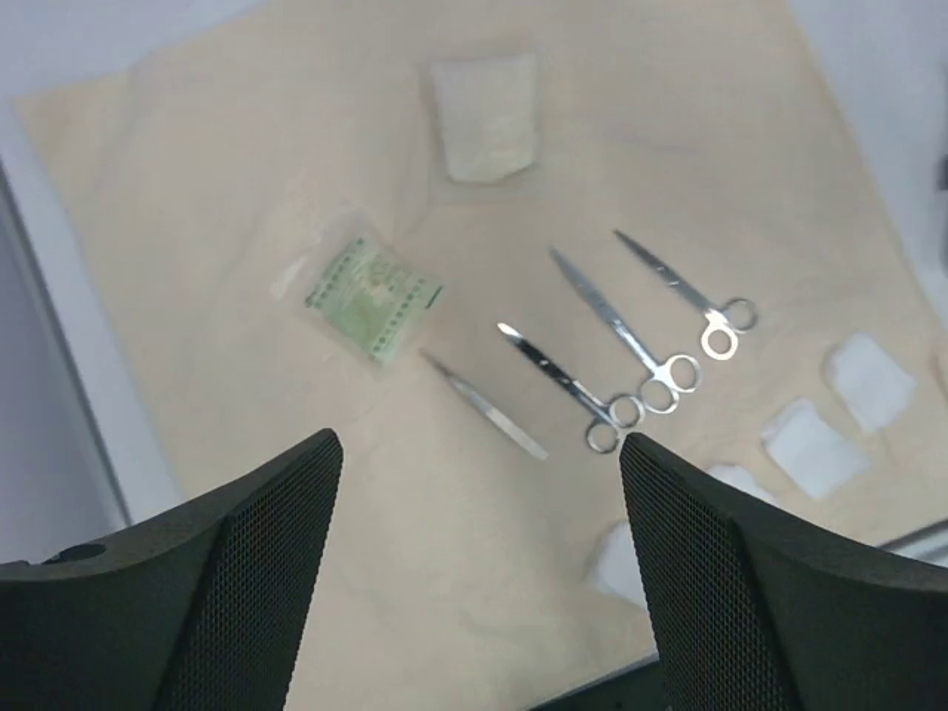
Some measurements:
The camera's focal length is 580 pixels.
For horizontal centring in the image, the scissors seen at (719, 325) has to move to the left.
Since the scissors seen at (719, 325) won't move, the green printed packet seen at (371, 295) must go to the right in the image to meet it.
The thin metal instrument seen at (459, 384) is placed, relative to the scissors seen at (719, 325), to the left in this shot.
